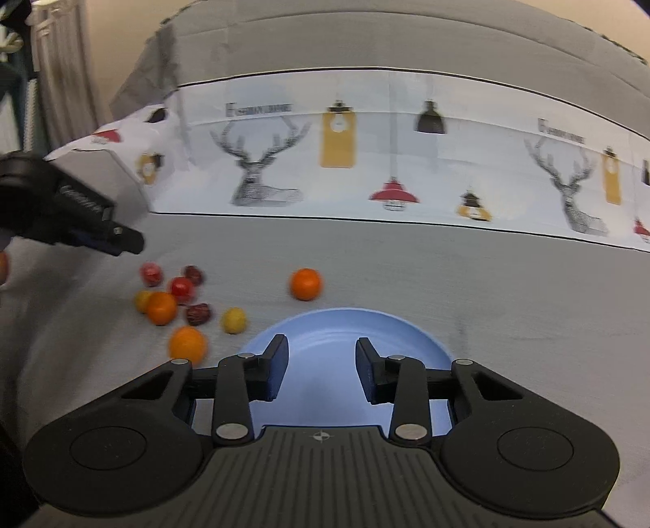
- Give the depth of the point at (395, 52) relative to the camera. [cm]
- Around 44 centimetres.
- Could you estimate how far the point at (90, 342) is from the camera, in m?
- Around 0.28 metres.
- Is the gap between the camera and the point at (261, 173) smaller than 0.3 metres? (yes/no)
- No.
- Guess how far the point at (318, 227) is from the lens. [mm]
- Around 444 millimetres.
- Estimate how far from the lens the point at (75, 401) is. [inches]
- Around 9 inches.
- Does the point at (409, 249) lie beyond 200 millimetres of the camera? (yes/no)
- Yes.
